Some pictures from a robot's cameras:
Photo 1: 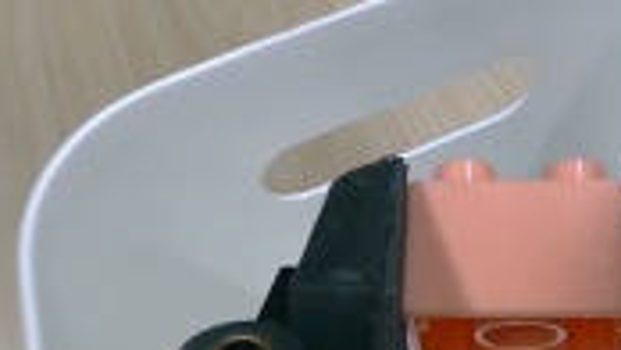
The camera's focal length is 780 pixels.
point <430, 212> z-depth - 10 centimetres.
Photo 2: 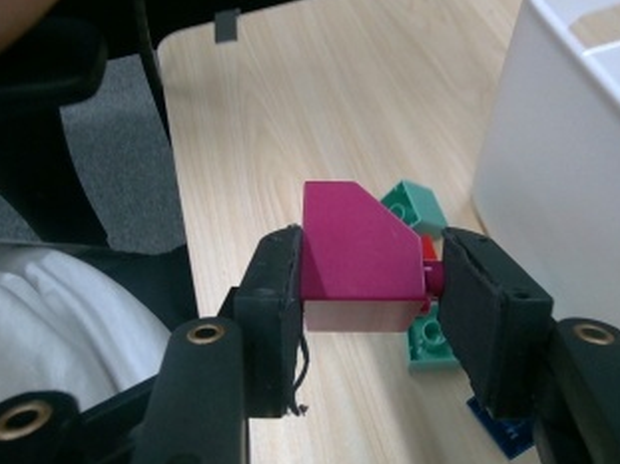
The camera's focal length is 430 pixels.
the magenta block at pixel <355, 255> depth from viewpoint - 10 centimetres.
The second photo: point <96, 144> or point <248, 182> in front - Point <248, 182>.
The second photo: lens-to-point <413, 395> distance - 23 centimetres.
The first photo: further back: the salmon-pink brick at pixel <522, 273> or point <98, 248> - Point <98, 248>.
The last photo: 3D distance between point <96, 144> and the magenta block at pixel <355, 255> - 130 centimetres.
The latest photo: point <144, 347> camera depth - 29 centimetres.
